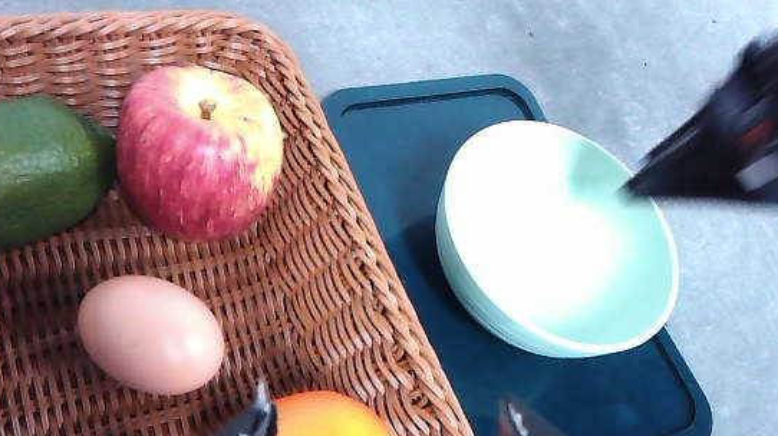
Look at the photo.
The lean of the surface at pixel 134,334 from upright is 67°.
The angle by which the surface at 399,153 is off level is 2°.
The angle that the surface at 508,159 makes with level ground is 60°.
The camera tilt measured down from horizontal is 52°.
